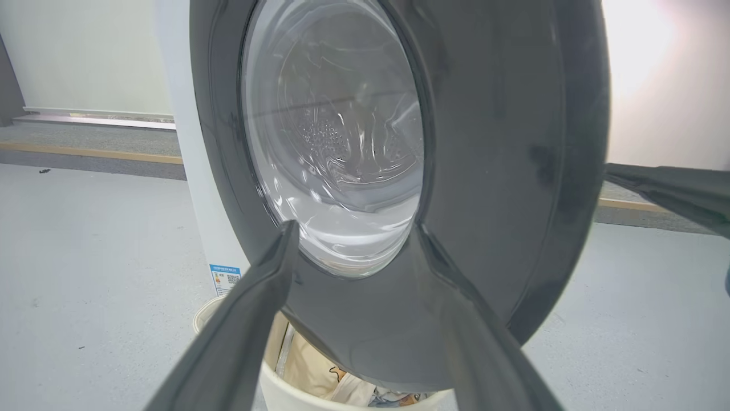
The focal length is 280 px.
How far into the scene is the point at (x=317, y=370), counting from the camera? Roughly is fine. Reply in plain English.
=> It's roughly 43 cm from the lens.
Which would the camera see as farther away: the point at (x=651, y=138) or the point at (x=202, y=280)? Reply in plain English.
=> Farther: the point at (x=651, y=138)
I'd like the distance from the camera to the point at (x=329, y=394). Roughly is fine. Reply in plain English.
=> It's about 41 cm away.
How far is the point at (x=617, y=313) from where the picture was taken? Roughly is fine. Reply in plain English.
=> 75 cm or so.
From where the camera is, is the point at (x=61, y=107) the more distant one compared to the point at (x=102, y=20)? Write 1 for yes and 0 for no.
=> 1
